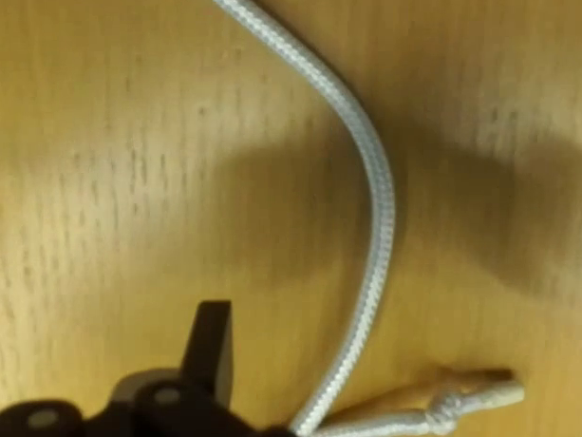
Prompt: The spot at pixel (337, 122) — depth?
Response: 7 inches.

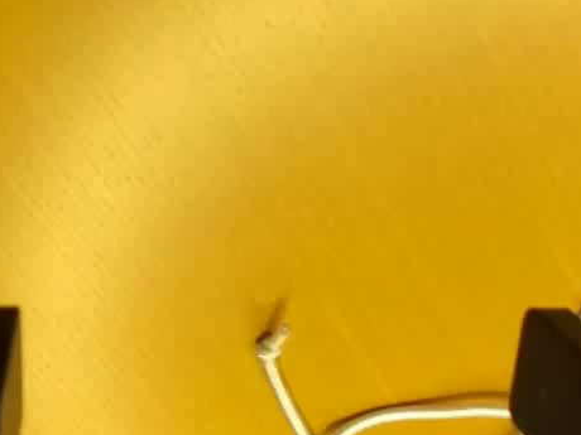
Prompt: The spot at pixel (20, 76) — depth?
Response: 16 inches.

